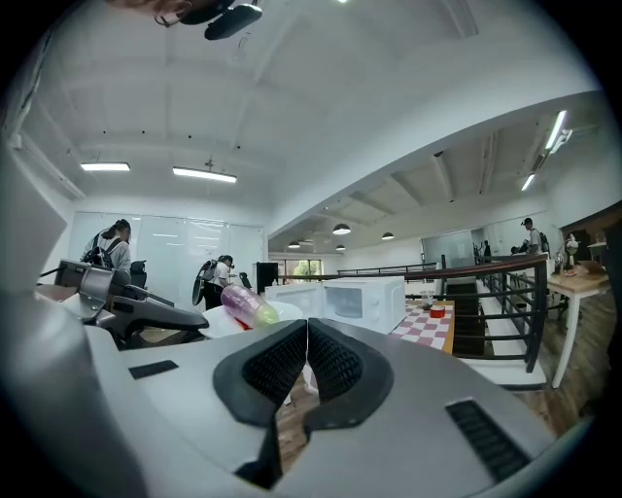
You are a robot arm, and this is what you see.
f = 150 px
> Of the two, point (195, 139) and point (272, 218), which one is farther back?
I'd go with point (272, 218).
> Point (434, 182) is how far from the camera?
About 3.59 meters from the camera.
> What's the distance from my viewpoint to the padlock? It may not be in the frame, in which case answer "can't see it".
can't see it
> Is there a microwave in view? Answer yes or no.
yes
